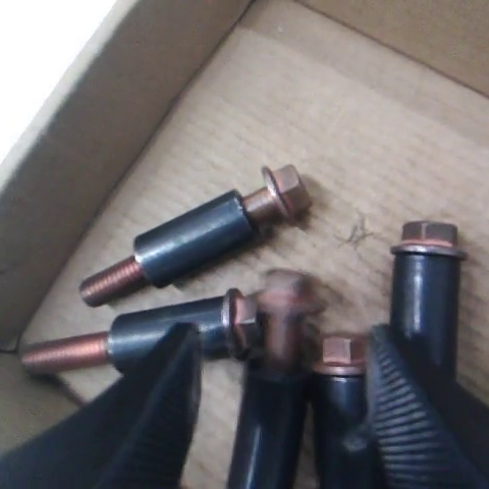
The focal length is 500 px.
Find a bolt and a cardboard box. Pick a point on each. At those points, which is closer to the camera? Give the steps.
Bolt: pixel (342, 357), depth ~ 13.1 cm
Cardboard box: pixel (463, 112), depth ~ 15.3 cm
Depths: 13.1 < 15.3
Answer: bolt
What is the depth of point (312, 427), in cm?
13.8
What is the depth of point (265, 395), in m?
0.127
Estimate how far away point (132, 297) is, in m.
0.158
